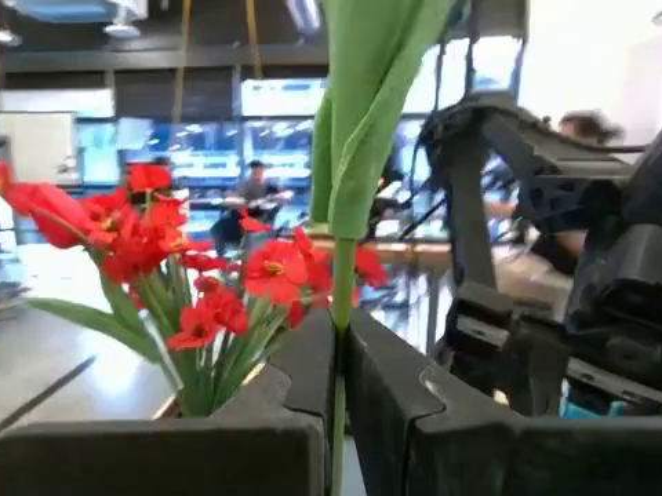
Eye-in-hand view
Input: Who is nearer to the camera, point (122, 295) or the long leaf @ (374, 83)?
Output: the long leaf @ (374, 83)
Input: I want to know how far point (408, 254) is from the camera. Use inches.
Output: 75.8 in
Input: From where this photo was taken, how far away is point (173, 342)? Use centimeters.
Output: 29.3 cm
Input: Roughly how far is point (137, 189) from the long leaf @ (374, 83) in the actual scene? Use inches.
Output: 11.0 in
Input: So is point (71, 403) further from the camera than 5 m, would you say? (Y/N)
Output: N
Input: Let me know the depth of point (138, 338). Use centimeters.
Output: 30.4 cm
